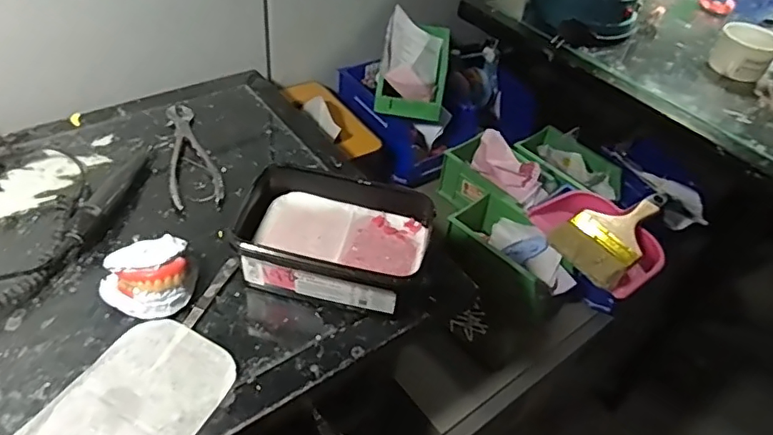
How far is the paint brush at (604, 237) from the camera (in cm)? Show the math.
Edge pixels: (659, 194), (587, 277)
Actual size parallel to the image plane ≈ 15.1 cm
Size in the image = √((659 - 587)² + (277 - 194)²) = 110 px
Focal length ≈ 550 px
Distance = focal length × actual size / size in the image = 550 × 15.1 / 110 = 75.5 cm
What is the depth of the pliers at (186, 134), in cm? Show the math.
Edge pixels: (185, 105), (198, 202)
Actual size parallel to the image plane ≈ 12.0 cm
Size in the image = √((198 - 185)² + (202 - 105)²) = 98 px
Distance = focal length × actual size / size in the image = 550 × 12.0 / 98 = 67.3 cm
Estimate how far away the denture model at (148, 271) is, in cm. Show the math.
Edge pixels: (100, 279), (197, 279)
Actual size parallel to the image plane ≈ 9.1 cm
Size in the image = 197 - 100 = 97 px
Distance = focal length × actual size / size in the image = 550 × 9.1 / 97 = 51.6 cm
